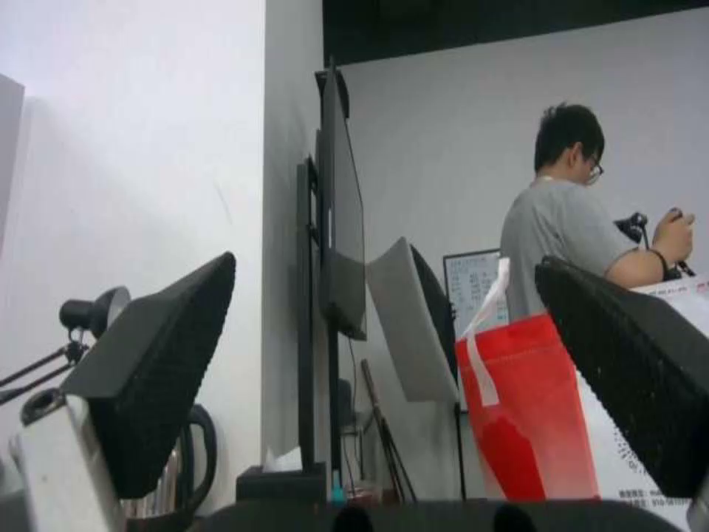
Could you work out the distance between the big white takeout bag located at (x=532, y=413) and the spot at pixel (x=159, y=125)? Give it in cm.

128.5 centimeters.

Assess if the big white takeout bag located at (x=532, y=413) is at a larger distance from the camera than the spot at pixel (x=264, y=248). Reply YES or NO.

NO.

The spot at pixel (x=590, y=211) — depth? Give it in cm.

106.9 centimeters.

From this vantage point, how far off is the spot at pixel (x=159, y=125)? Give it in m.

1.209 meters.

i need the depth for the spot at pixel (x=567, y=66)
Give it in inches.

135.2 inches.

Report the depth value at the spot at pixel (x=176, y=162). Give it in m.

1.175 meters.

